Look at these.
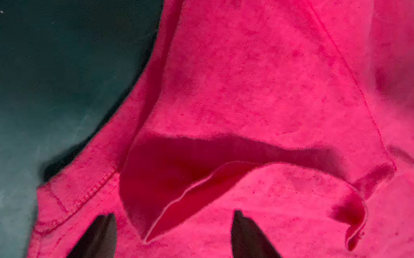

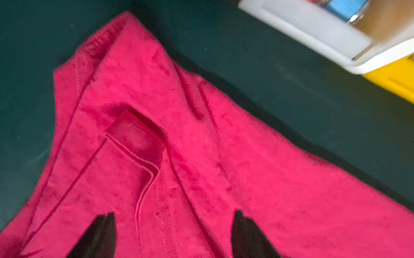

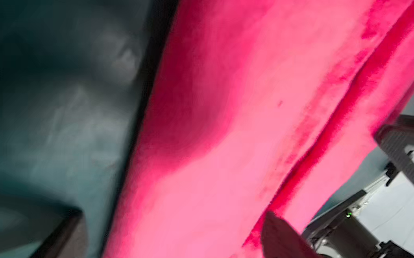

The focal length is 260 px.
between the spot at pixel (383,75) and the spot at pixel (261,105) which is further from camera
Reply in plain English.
Comparing how far the spot at pixel (383,75) and the spot at pixel (261,105) are from the camera, the farther is the spot at pixel (383,75).

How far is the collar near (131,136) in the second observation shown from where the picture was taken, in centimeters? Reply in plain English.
Along the camera's viewing axis, the collar near (131,136) in the second observation shown is 20.6 centimetres out.

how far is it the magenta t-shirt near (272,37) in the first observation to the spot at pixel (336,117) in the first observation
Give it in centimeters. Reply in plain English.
A string stretched from the magenta t-shirt near (272,37) in the first observation to the spot at pixel (336,117) in the first observation would measure 7.5 centimetres.

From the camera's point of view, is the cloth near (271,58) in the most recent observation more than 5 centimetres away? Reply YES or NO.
YES

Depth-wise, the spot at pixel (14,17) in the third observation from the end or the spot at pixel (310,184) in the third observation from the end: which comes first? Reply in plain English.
Comparing how far the spot at pixel (14,17) in the third observation from the end and the spot at pixel (310,184) in the third observation from the end are from the camera, the nearer is the spot at pixel (14,17) in the third observation from the end.

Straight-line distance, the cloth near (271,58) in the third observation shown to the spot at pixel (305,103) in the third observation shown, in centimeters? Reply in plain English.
The direct distance between the cloth near (271,58) in the third observation shown and the spot at pixel (305,103) in the third observation shown works out to 5.4 centimetres.

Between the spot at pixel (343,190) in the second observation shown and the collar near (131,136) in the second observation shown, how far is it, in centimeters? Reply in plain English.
The estimated distance from the spot at pixel (343,190) in the second observation shown to the collar near (131,136) in the second observation shown is 19.7 centimetres.

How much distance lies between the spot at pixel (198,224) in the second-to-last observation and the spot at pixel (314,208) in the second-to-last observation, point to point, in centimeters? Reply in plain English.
The vector from the spot at pixel (198,224) in the second-to-last observation to the spot at pixel (314,208) in the second-to-last observation has a length of 10.6 centimetres.

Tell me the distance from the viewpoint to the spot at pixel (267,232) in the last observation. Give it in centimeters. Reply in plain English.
The estimated depth of the spot at pixel (267,232) in the last observation from the camera is 10.9 centimetres.

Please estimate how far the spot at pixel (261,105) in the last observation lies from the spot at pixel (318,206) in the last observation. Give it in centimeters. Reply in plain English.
A string stretched from the spot at pixel (261,105) in the last observation to the spot at pixel (318,206) in the last observation would measure 19.3 centimetres.

